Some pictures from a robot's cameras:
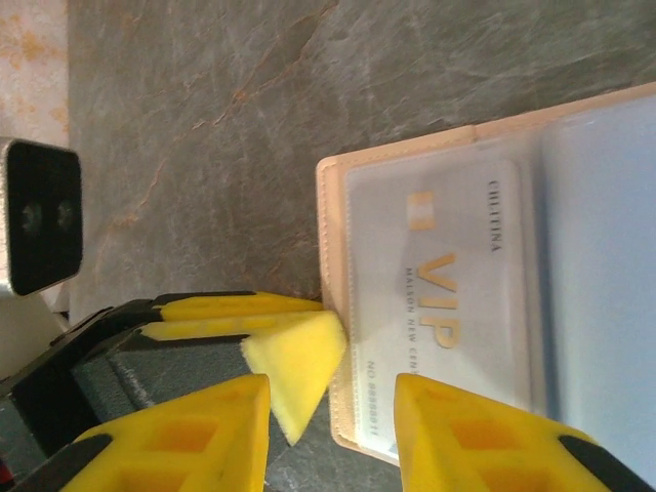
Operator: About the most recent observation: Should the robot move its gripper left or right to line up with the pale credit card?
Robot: right
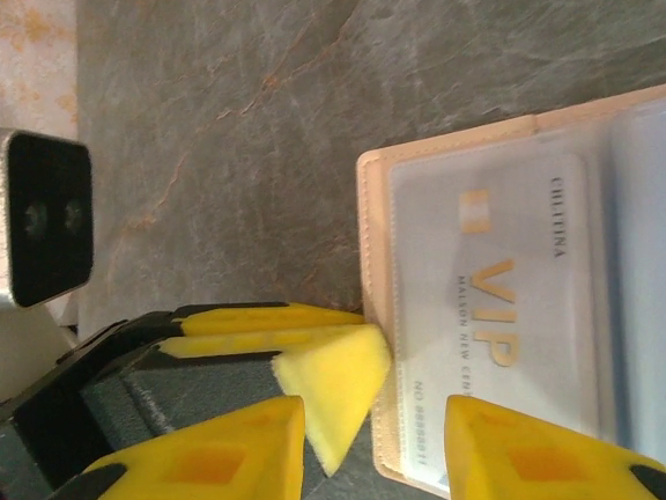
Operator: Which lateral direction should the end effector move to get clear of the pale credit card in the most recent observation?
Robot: left
